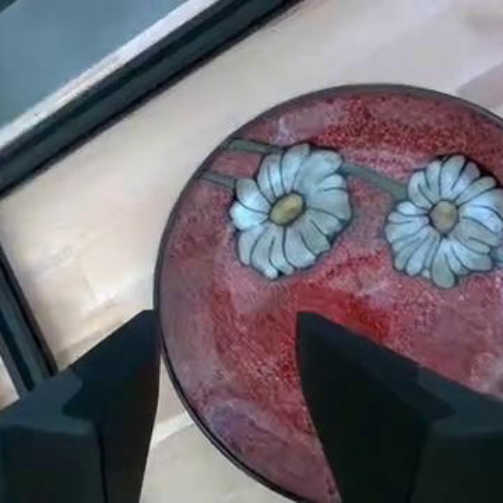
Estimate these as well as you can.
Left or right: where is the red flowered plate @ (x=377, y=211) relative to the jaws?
right
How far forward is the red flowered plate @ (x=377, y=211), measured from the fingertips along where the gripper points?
5.5 inches
